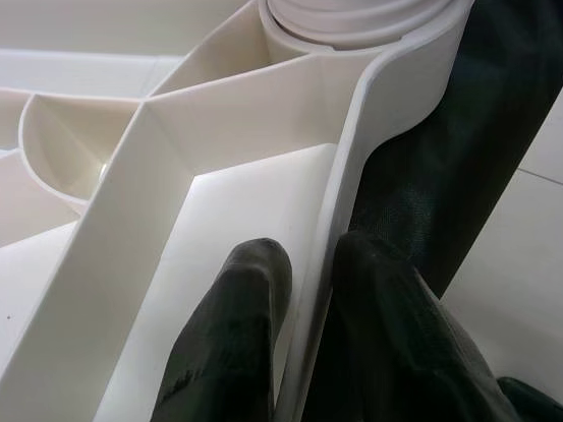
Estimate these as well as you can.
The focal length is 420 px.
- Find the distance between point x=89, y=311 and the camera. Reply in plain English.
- The range from the camera to point x=89, y=311 is 11.2 cm.
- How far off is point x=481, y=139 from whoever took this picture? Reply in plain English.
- Judging by eye, point x=481, y=139 is 13.0 cm from the camera.
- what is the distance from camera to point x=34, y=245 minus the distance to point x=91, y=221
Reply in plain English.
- Point x=34, y=245 is more remote from the camera than point x=91, y=221 by 3.0 cm.
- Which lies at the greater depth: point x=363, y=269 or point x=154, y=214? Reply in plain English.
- Measured from the camera, the farther of point x=363, y=269 and point x=154, y=214 is point x=154, y=214.
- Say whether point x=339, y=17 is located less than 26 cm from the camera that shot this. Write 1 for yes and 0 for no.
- 1
